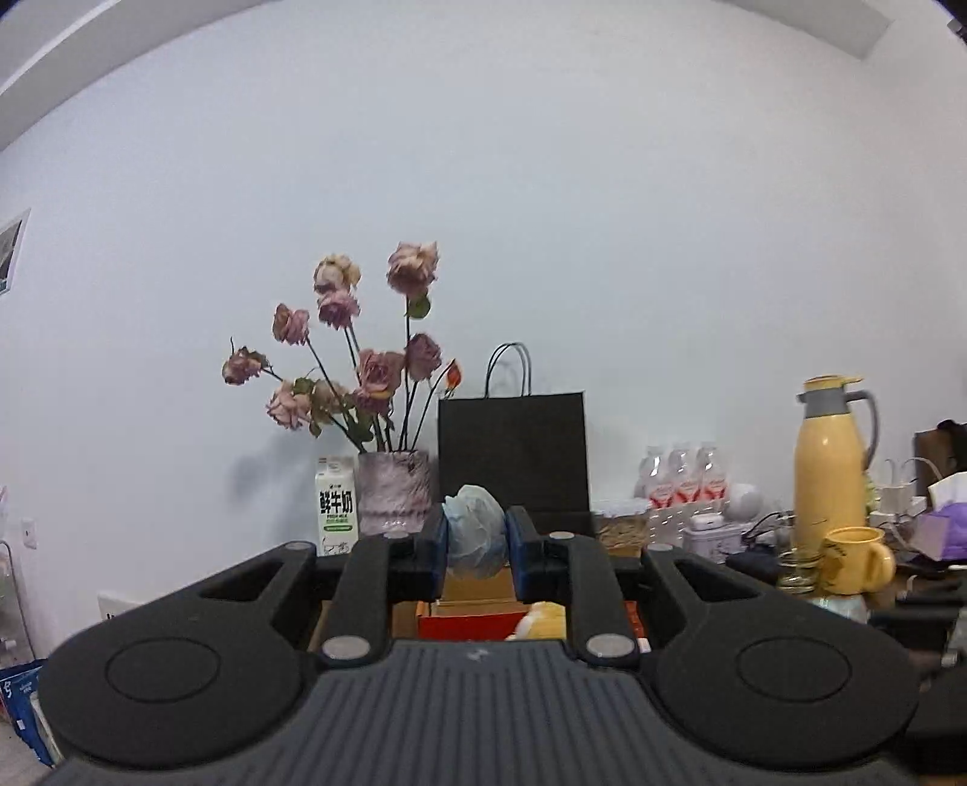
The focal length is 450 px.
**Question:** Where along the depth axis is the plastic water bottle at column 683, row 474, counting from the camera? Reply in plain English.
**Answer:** Its depth is about 827 mm.

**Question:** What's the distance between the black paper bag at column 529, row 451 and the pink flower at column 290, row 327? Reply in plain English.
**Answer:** 447 mm or so.

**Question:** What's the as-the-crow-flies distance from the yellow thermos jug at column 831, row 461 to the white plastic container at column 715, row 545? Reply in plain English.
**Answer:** They're about 262 mm apart.

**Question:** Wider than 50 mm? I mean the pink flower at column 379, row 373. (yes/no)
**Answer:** yes

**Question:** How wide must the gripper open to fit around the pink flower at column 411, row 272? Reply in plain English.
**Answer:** I'd put it at 63 mm.

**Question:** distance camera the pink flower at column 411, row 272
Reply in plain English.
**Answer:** Looks like 586 mm.

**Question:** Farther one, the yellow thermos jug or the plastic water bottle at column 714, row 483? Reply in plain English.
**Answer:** The more distant is the plastic water bottle.

